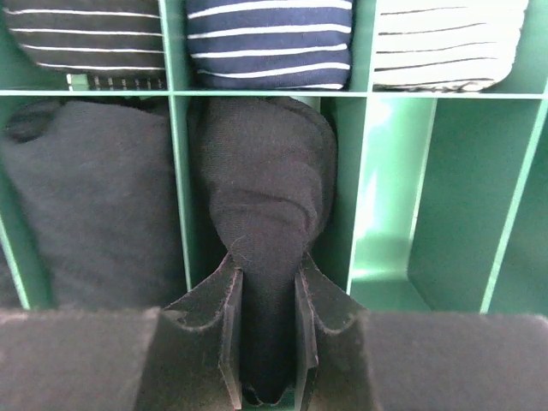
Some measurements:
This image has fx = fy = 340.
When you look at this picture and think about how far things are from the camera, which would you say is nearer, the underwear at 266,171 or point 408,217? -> the underwear at 266,171
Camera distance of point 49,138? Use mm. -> 100 millimeters
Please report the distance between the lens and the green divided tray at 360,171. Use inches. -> 4.4 inches
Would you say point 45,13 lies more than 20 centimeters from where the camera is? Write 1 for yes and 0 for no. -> 0
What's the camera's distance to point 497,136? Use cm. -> 12.7 centimeters
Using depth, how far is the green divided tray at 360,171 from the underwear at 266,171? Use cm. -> 3.1 centimeters
